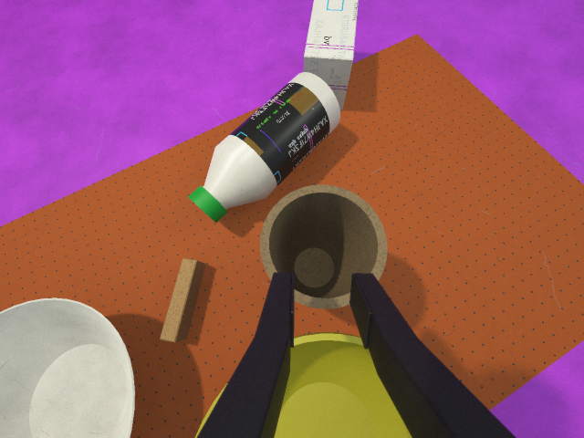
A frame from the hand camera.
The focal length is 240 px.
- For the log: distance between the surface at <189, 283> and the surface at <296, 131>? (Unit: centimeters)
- 14.3 cm
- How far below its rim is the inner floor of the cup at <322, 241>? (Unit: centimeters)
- 9.0 cm
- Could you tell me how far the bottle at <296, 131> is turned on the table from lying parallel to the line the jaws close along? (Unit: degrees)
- 49 degrees
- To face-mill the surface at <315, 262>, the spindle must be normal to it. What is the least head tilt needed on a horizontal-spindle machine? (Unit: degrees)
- 90 degrees
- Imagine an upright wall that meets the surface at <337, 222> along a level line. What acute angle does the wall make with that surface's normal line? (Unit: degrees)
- 86 degrees
